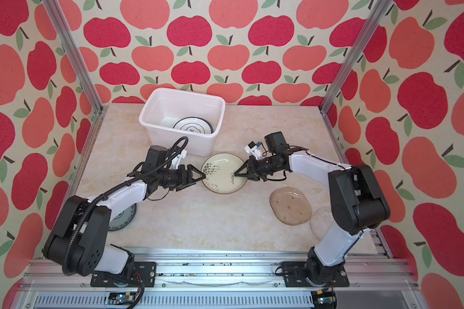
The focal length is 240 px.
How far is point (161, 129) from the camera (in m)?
0.924
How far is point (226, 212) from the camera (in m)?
0.894
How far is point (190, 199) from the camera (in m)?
0.913
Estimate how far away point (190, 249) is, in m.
0.823
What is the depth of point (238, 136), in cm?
111.5
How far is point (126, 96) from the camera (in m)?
1.223
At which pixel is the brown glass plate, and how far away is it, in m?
(289, 204), 0.908 m
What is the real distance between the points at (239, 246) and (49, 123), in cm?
83.4
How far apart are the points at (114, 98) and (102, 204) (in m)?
0.846
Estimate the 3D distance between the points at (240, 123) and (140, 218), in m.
0.627
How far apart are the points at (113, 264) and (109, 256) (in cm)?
4.8
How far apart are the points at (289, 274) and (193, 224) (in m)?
0.348
